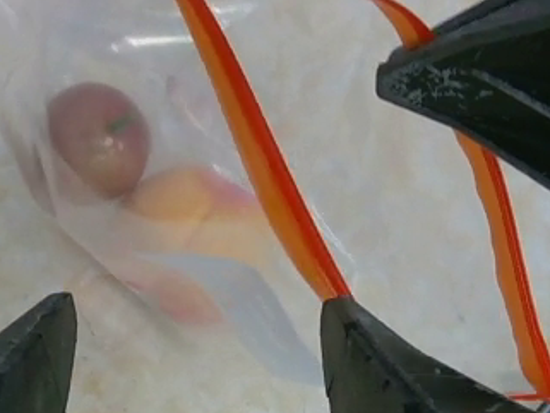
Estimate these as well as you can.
Operator: Report the depth value at the spot at (160,47). In mm, please.
Robot: 435 mm
Operator: between the spot at (151,9) and the spot at (153,257) which is further from camera
Robot: the spot at (151,9)
Operator: The spot at (290,59) closer than 600 mm to the lens? Write 1 for yes and 0 for no.
Robot: 1
Operator: Tell me the distance from the camera to the spot at (153,146). In mm, please.
Robot: 413 mm
Operator: The spot at (251,53) vs the spot at (40,144): is the first one farther from the camera? Write 1 for yes and 0 for no.
Robot: 1
